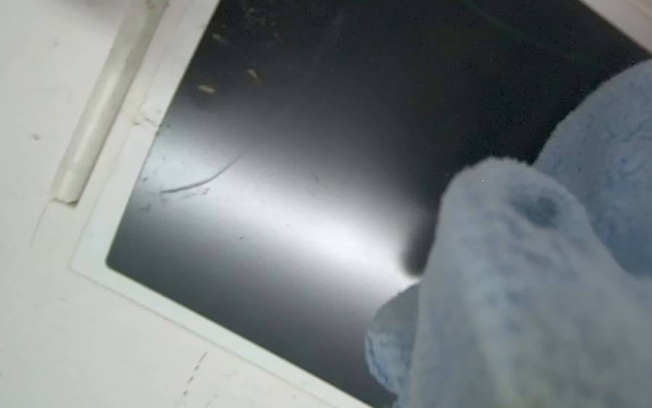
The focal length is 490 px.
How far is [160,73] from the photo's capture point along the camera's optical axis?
0.509ft

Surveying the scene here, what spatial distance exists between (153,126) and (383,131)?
68mm

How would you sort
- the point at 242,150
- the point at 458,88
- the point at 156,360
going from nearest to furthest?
the point at 458,88, the point at 242,150, the point at 156,360

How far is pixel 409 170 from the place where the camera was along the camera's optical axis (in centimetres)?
14.6

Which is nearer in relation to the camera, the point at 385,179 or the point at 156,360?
the point at 385,179

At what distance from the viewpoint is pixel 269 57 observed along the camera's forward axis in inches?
5.72

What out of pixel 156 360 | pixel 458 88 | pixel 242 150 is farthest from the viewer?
pixel 156 360

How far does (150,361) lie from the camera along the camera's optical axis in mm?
191

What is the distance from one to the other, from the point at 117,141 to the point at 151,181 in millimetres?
14

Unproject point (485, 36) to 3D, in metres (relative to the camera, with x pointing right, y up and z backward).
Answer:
(0.044, 0.043, -0.127)

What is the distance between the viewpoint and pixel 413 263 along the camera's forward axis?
156 mm

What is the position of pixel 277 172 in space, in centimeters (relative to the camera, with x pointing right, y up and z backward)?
(-1.3, 0.9, -15.7)

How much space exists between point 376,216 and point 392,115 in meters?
0.030

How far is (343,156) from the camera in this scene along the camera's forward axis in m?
0.150

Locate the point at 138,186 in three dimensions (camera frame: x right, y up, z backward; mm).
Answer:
(-53, 6, -170)

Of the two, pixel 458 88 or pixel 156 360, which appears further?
pixel 156 360

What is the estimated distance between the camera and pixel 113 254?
180mm

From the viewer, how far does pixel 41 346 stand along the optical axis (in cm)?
19.9

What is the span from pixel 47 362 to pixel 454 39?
0.167 metres

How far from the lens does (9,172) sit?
0.585 ft

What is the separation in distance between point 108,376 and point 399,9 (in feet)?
0.492

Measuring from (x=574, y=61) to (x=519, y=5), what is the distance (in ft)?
0.071
